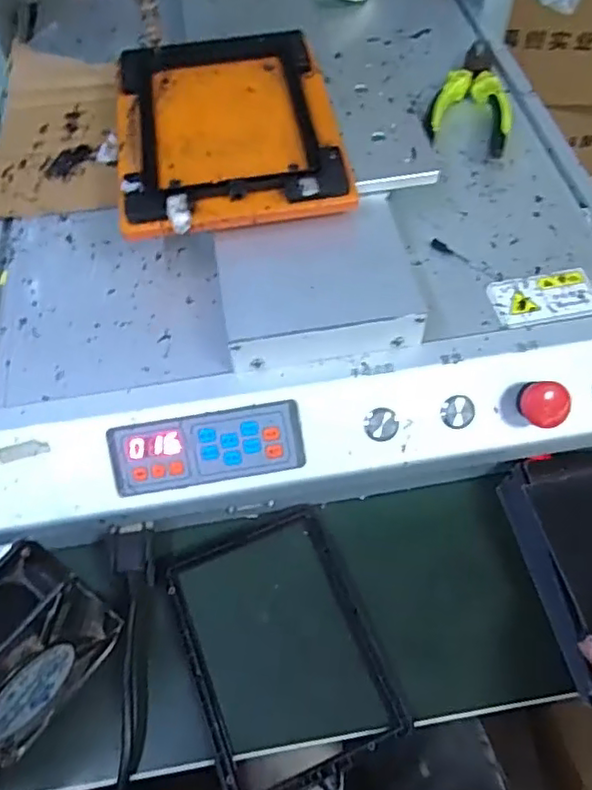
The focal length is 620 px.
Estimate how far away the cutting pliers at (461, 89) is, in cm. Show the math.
Edge pixels: (477, 40), (498, 158)
Actual span parallel to the image plane ≈ 9.9 cm
Span in pixels = √((498 − 477)² + (158 − 40)²) = 120 px
Distance from the camera = focal length × actual span ÷ span in pixels = 620 × 9.9 ÷ 120 = 51.1 cm
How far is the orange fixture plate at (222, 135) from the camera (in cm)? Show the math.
Edge pixels: (116, 133), (340, 133)
Actual span parallel to the image plane ≈ 16.0 cm
Span in pixels = 340 − 116 = 224 px
Distance from the camera = focal length × actual span ÷ span in pixels = 620 × 16.0 ÷ 224 = 44.3 cm
